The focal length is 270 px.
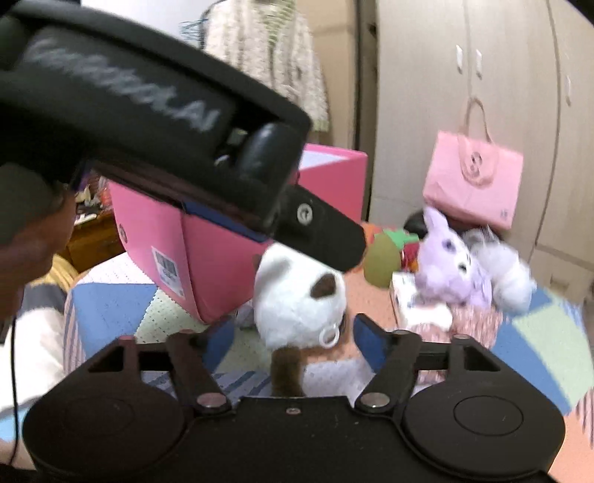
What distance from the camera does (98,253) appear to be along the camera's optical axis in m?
0.924

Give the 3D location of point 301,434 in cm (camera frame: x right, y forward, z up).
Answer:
(0.2, 4.7, -3.5)

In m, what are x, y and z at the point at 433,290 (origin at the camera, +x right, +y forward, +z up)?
(0.106, 0.188, -0.024)

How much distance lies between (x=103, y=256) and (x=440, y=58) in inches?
58.79

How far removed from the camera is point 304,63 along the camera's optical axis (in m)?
0.937

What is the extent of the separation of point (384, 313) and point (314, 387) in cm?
10.7

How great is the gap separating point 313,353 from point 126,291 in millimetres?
216

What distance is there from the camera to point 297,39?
0.886 metres

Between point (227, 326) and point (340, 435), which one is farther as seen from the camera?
point (227, 326)

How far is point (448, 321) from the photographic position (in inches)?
7.08

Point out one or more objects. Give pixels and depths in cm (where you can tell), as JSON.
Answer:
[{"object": "patchwork quilt", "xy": [542, 327]}, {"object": "white plush", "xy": [297, 294]}, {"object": "flowered cloth", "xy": [472, 323], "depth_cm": 17.6}]

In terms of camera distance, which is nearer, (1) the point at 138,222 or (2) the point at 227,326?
(2) the point at 227,326

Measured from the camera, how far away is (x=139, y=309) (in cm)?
24.6

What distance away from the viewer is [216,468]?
0.118ft

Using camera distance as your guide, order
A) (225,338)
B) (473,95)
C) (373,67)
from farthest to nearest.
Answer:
(373,67), (473,95), (225,338)

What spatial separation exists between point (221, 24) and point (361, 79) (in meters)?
0.544

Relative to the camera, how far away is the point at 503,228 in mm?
656

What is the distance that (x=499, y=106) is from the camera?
623 mm
